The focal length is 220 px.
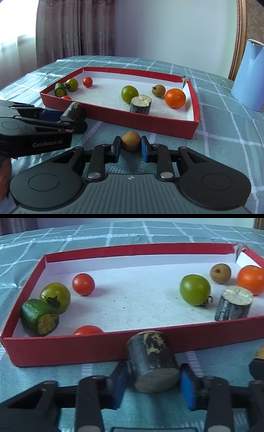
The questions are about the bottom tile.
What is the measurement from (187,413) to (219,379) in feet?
0.188

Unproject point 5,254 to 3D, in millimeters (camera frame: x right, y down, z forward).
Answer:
(-283, -149, 414)

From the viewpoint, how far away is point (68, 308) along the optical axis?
0.242m

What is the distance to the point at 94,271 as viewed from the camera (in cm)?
31.0

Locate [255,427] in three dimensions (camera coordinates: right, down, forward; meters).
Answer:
(0.037, 0.033, 0.056)

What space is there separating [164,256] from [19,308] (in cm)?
21.6

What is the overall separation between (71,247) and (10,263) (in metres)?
0.127

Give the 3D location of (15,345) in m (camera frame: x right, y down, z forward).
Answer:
(-0.093, 0.017, 0.159)

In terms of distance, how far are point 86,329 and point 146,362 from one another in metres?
0.063

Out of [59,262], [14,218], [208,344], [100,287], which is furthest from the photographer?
[14,218]

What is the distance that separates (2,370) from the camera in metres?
0.173

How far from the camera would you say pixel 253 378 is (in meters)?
0.161

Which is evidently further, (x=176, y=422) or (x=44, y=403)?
(x=176, y=422)

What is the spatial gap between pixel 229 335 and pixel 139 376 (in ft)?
0.315

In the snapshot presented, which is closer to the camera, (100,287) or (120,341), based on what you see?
(120,341)

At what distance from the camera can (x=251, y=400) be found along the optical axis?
7.8 cm

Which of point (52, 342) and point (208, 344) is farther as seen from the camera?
point (208, 344)

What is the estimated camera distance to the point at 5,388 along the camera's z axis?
0.520 ft

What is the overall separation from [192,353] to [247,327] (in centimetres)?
5.7

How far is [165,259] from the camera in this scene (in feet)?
1.049

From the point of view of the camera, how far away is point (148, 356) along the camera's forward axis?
14.3cm

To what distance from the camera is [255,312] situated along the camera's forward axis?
0.233 m

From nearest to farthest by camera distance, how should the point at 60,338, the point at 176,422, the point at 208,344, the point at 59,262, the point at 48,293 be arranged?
the point at 176,422 → the point at 60,338 → the point at 208,344 → the point at 48,293 → the point at 59,262
